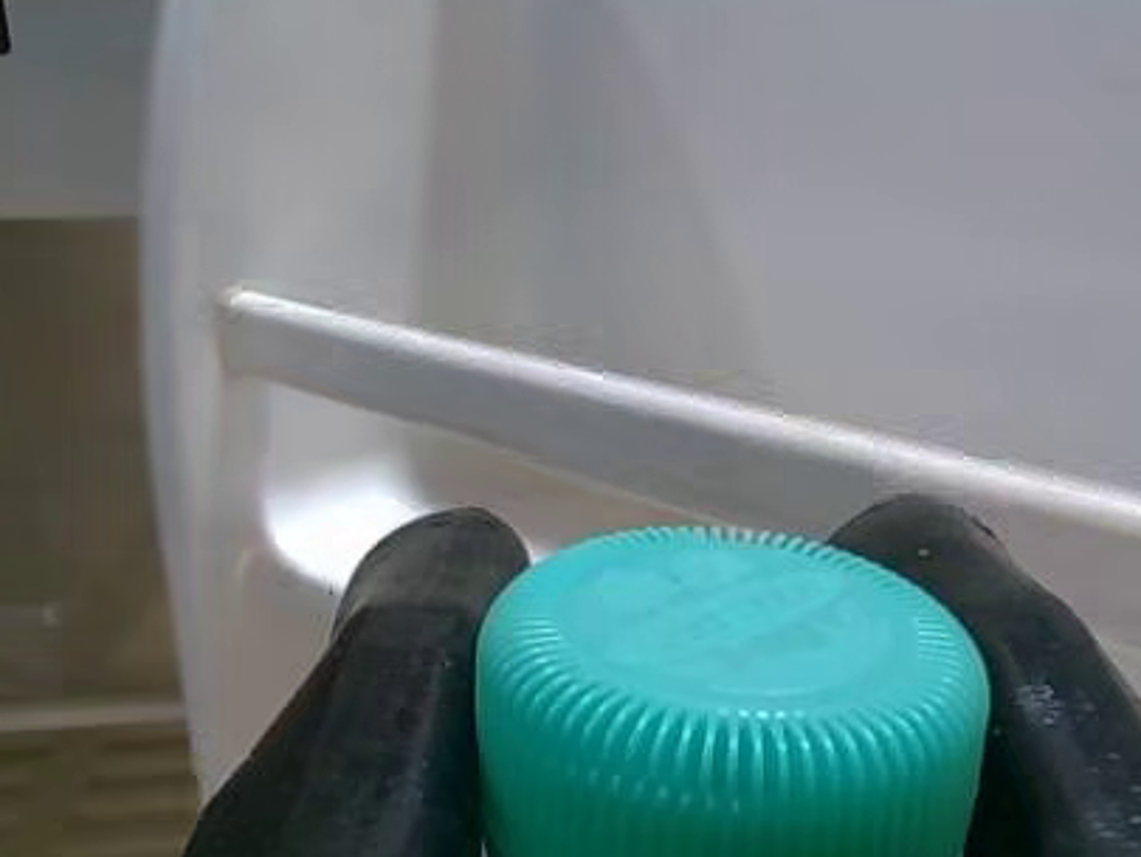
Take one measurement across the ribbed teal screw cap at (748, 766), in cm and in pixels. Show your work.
Real size ≈ 2.8 cm
Edges: (479, 741), (975, 788)
Apparent size = √((975 - 479)² + (788 - 741)²) = 498 px
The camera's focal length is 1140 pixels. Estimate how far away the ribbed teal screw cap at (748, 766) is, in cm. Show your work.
Distance = focal length · real size / apparent size = 1140 · 2.8 / 498 = 6.4 cm
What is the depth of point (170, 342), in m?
0.202
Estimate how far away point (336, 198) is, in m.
0.220
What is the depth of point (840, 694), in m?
0.062
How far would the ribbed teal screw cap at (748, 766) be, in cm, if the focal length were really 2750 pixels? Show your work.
Distance = focal length · real size / apparent size = 2750 · 2.8 / 498 = 15.5 cm
